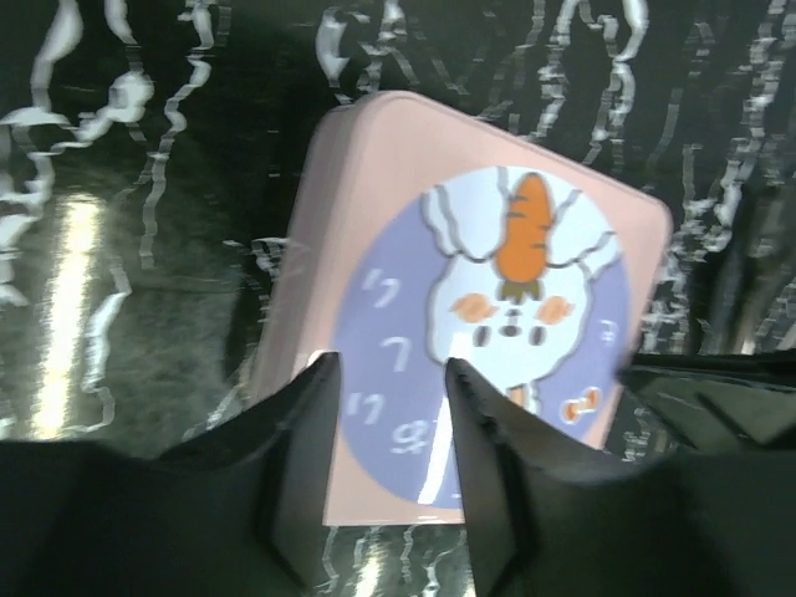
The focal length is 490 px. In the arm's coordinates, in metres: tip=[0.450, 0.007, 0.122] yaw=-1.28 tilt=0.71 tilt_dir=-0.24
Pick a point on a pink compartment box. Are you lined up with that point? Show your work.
Pink compartment box: at (449, 239)
Going straight down, the gripper lands at: (345, 321)
Gap right in the picture ≈ 0.046 m
Gap up in the picture ≈ 0.030 m
Picture right, in the arm's axes = (cos(yaw), sin(yaw)) = (cos(-1.28), sin(-1.28)) = (0.287, -0.958)
Picture up, in the arm's axes = (-sin(yaw), cos(yaw)) = (0.958, 0.287)
Move = gap right × picture right + gap up × picture up = 0.046 × (0.287, -0.958) + 0.030 × (0.958, 0.287) = (0.042, -0.035) m
Goal = tip + move = (0.450, 0.007) + (0.042, -0.035) = (0.492, -0.028) m
Length of the move = √(0.042² + (-0.035)²) = 0.055 m
Lined up (within 0.02 m)? 0.055 ≥ 0.02, so no
